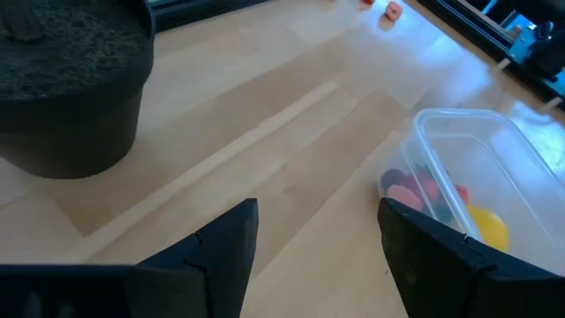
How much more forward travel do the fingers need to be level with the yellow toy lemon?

Approximately 4.4 inches

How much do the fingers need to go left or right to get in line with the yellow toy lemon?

Right 6.6 inches

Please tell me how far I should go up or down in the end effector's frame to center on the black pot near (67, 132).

Up 0.8 inches

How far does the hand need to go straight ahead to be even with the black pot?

Approximately 1.7 inches

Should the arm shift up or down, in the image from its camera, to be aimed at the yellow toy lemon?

Down

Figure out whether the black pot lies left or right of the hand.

Left

